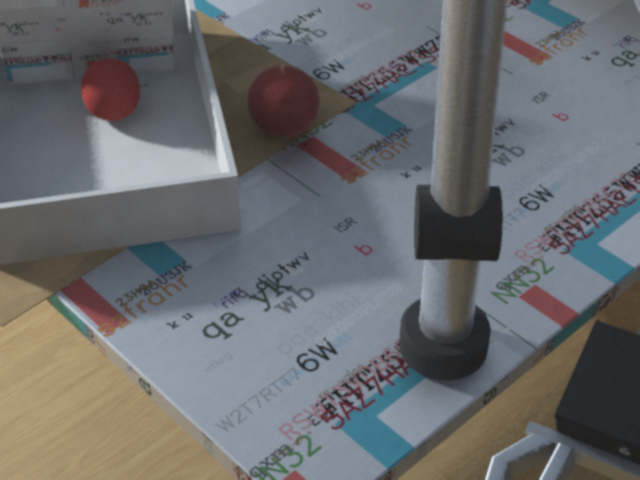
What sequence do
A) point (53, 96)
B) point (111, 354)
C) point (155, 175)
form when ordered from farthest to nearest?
point (53, 96) → point (155, 175) → point (111, 354)

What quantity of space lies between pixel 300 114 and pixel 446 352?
0.364 m

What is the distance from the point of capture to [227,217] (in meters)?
1.220

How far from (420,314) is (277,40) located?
0.540 meters

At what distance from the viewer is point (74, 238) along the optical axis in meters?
1.195

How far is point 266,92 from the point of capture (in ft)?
4.261

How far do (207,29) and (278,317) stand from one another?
0.511 meters

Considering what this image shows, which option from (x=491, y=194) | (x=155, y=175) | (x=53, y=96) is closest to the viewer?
(x=491, y=194)

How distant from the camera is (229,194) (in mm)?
1199

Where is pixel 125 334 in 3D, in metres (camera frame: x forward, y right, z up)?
(1.131, -0.188, -0.091)

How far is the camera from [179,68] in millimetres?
1441

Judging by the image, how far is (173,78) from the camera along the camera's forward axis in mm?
1426

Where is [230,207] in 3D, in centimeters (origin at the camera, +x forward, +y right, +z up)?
(121.2, -9.3, 3.4)

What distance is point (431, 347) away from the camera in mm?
1073

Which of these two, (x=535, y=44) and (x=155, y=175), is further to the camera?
(x=535, y=44)

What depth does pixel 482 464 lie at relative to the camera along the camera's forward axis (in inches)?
70.82

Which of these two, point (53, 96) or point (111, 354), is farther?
point (53, 96)

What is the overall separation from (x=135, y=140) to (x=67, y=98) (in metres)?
0.120

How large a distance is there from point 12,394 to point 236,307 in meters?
0.868

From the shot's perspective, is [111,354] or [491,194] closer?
[491,194]

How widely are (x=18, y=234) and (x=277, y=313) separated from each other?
27.3 centimetres

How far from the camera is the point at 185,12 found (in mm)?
1475

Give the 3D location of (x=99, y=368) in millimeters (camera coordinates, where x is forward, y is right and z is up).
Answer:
(1937, -364, -212)
